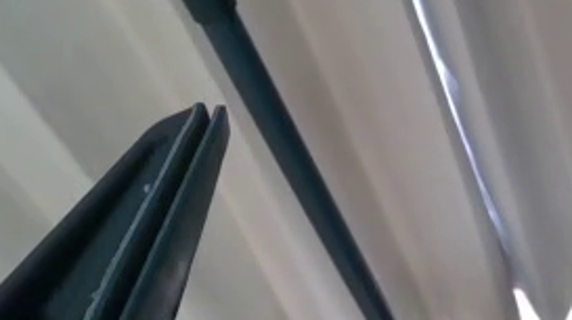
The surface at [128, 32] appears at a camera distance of 58.9 cm.
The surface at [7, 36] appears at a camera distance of 59.8 cm.
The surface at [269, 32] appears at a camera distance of 58.8 cm.
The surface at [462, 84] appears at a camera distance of 62.0 cm.
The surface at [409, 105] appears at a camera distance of 63.3 cm.
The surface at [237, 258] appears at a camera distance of 73.6 cm.
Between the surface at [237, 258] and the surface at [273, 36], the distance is 25.5 cm.
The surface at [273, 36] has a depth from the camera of 59.1 cm.
